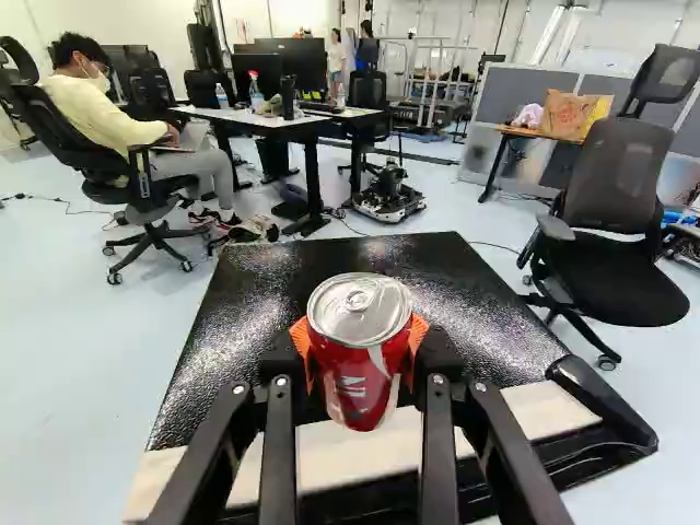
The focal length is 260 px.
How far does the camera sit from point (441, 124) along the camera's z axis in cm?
528.9

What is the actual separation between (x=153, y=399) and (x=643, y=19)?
898.9 cm

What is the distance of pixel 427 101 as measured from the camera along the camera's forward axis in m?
5.26

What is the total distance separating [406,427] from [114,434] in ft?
4.07

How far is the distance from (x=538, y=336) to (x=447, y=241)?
0.792ft

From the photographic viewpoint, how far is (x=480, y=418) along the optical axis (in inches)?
4.35

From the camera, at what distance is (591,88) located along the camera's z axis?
2.32 metres

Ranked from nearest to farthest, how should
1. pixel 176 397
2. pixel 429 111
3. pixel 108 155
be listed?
pixel 176 397, pixel 108 155, pixel 429 111

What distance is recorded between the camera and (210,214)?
2.17m

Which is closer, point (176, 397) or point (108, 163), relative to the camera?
point (176, 397)

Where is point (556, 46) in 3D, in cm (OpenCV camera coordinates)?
(220.1, -255.7, 284.5)

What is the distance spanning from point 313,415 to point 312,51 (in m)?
2.35

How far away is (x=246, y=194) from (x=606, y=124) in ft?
9.21

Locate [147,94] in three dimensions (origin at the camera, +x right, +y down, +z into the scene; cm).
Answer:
(-189.5, -158.4, 225.4)

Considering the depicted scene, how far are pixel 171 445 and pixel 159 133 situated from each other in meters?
1.55

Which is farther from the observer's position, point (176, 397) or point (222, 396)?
point (176, 397)

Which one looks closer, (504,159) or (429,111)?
(504,159)

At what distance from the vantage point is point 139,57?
2118 mm

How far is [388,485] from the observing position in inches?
8.26

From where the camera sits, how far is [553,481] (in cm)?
22.4

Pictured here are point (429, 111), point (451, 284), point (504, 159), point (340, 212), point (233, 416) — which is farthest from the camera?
point (429, 111)

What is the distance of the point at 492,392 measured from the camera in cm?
11.8

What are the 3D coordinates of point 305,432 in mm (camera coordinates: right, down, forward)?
(-50, 144, 234)
